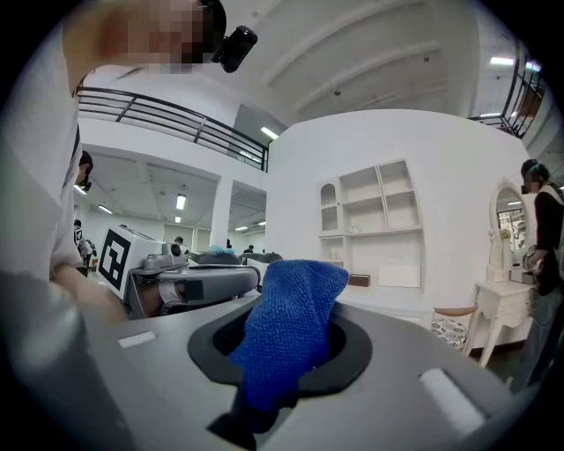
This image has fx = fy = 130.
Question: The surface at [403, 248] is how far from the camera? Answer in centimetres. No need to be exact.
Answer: 101 centimetres

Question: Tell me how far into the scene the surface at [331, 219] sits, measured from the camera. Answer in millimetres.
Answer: 1364 millimetres

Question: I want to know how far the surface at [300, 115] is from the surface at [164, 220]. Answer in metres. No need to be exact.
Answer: 6.60 metres

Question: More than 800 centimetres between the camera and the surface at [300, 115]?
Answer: No

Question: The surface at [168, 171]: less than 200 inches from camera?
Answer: Yes

